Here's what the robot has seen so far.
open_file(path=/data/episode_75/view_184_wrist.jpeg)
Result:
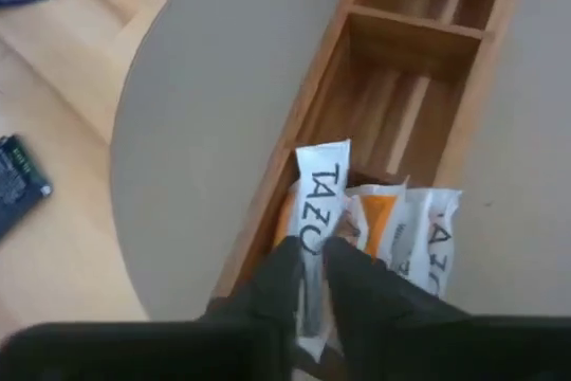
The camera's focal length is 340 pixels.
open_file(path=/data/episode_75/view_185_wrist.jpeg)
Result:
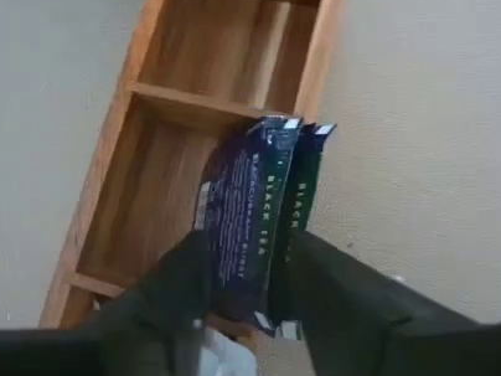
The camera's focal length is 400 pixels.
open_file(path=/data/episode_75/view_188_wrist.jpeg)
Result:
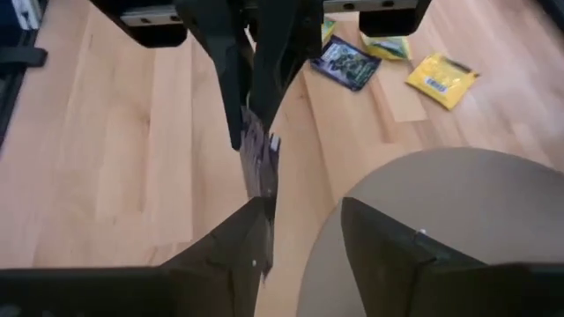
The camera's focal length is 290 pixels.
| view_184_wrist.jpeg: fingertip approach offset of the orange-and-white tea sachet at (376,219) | 1.3 centimetres. |
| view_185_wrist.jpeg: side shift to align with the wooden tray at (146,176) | Left by 4.3 centimetres. |
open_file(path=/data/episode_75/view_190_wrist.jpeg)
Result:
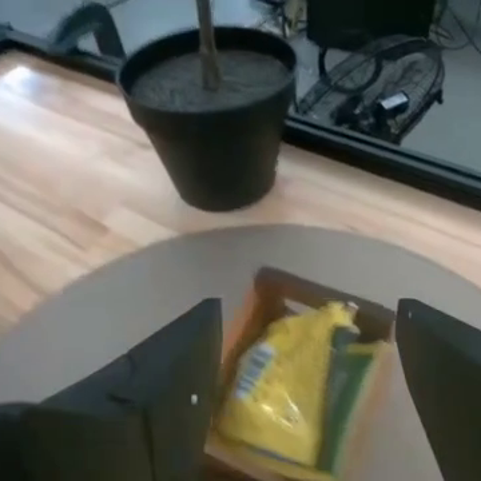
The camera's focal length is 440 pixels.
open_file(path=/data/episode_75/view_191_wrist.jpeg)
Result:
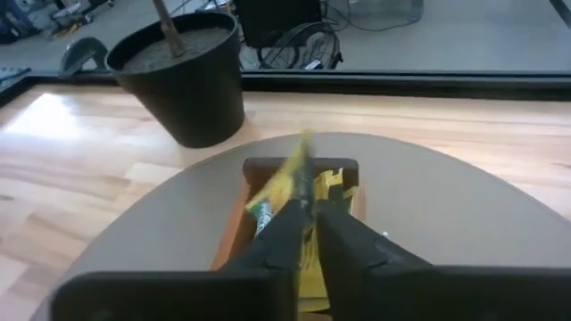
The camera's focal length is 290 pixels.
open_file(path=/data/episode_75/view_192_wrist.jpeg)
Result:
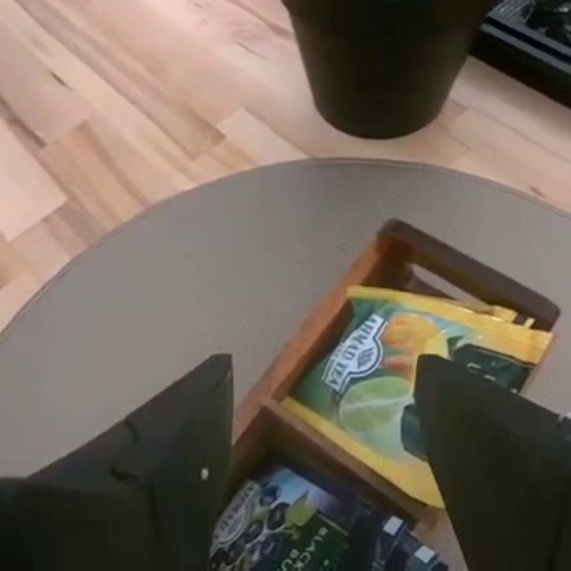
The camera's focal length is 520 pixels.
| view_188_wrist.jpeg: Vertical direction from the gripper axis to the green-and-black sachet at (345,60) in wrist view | Up. |
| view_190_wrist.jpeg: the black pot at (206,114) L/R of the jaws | Left. |
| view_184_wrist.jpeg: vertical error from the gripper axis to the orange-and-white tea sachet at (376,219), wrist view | Up by 0.5 centimetres. |
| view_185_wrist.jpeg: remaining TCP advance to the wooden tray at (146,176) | 8.4 centimetres. |
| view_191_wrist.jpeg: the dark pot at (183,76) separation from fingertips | 16.8 centimetres. |
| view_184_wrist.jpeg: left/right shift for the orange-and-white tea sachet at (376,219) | Right by 2.2 centimetres. |
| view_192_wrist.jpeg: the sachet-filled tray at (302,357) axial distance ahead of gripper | 7.5 centimetres. |
